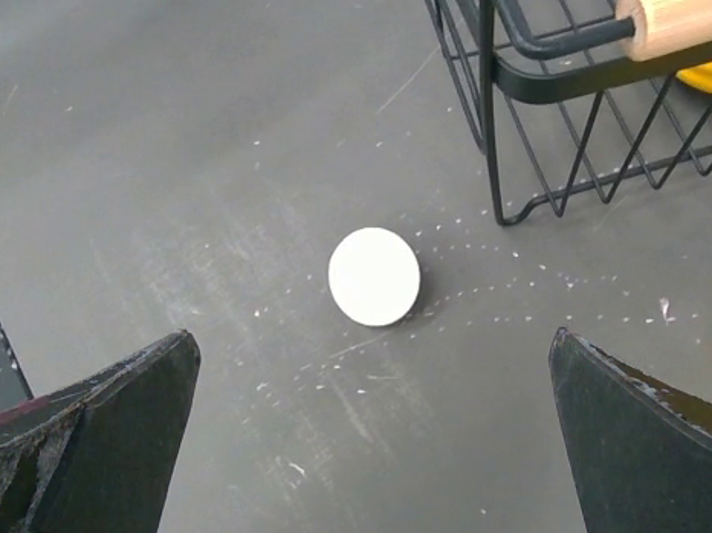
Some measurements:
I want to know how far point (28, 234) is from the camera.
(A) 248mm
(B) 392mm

(B)

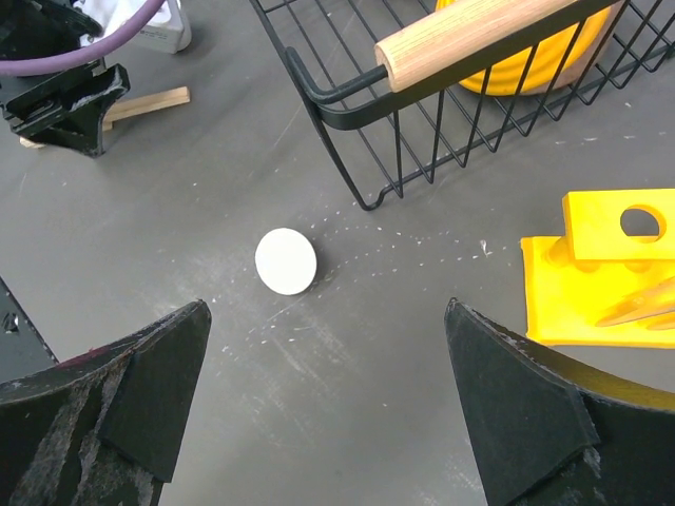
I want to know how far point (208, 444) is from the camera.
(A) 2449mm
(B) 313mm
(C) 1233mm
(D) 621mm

(B)

